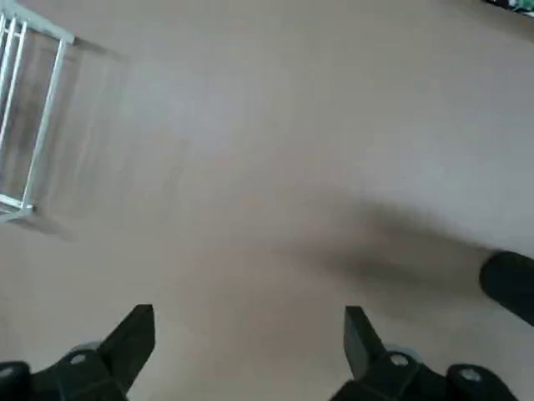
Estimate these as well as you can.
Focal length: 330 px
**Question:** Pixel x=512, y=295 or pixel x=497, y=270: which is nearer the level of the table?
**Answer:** pixel x=497, y=270

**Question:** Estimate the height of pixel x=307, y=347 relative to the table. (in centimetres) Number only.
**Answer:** 0.0

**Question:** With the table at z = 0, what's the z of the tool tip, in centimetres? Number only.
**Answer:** 41.2

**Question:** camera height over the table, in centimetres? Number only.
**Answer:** 55.9

